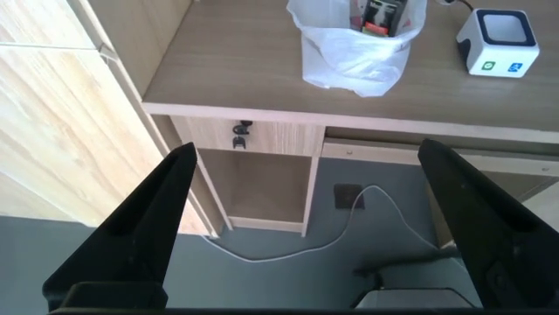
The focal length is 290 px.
The point at [37, 104] nearer to the lens than the bag? Write 1 for yes and 0 for no.
0
What's the camera depth reading for the point at [57, 81]? Measure in inches. Number only.
17.3
How far is the point at [32, 289] from me, looking through this camera? Measure in inches. Number only.
38.5
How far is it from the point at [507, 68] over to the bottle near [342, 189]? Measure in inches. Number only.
Not in view.
